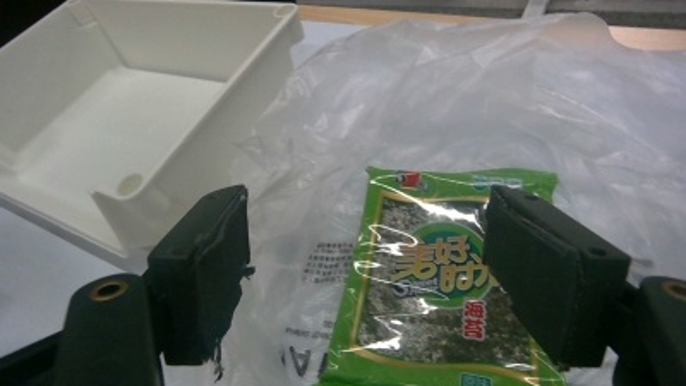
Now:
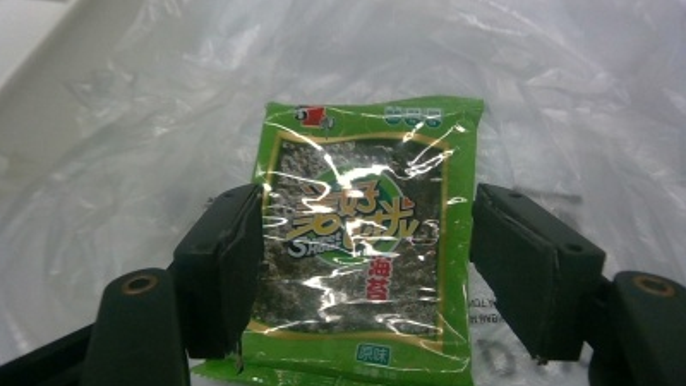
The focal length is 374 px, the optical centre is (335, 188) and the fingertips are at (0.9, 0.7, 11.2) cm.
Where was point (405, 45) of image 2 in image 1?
[487, 126]
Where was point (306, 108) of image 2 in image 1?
[404, 173]
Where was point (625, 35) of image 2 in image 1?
[682, 128]
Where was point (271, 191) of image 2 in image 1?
[378, 240]
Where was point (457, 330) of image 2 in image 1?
[550, 365]
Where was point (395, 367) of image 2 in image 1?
out of view
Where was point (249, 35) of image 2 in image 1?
[355, 112]
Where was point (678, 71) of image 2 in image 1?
out of view
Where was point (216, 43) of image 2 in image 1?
[330, 118]
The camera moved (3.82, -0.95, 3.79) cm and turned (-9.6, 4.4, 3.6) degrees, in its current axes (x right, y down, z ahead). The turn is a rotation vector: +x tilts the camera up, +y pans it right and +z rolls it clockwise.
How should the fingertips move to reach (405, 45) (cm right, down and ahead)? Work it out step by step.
Match in image 1: (487, 126)
Lens distortion: small
With the camera's turn undone = (487, 126) rotated by (9.6, -4.4, -3.6) degrees = (454, 53)
Parallax in x = 454 − 405 = 49 px
Pixels from centre = 454 − 335 = 119 px
Depth = (focal length × move right − pixels from centre × move ahead) / parallax = (374 × 3.82 − 119 × 3.79) / 49 = (1428.68 − 451.01) / 49 = 977.67 / 49 = 20.0 cm
Right of the camera = (x − centre x) × depth / focal length = (405 − 335) × 20.0 / 374 = 3.7 cm
Down from the camera = (y − centre y) × depth / focal length = (45 − 188) × 20.0 / 374 = -7.6 cm
Offset = (right, down, depth) − fingertips = (3.7, -7.6, 20.0) − (0.9, 0.7, 11.2) = (2.8, -8.3, 8.8) cm
Would the fingertips close on that exact spot? no
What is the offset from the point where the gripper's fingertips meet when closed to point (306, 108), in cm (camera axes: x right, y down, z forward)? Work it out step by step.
Match in image 1: (404, 173)
Lens distortion: small
With the camera's turn undone = (404, 173) rotated by (9.6, -4.4, -3.6) degrees = (373, 106)
Parallax in x = 373 − 306 = 67 px
Pixels from centre = 373 − 335 = 38 px
Depth = (focal length × move right − pixels from centre × move ahead) / parallax = (374 × 3.82 − 38 × 3.79) / 67 = (1428.68 − 144.02) / 67 = 1284.66 / 67 = 19.2 cm
Right of the camera = (x − centre x) × depth / focal length = (306 − 335) × 19.2 / 374 = -1.5 cm
Down from the camera = (y − centre y) × depth / focal length = (108 − 188) × 19.2 / 374 = -4.1 cm
Offset = (right, down, depth) − fingertips = (-1.5, -4.1, 19.2) − (0.9, 0.7, 11.2) = (-2.4, -4.8, 8.0) cm
Would the fingertips close on that exact spot? no
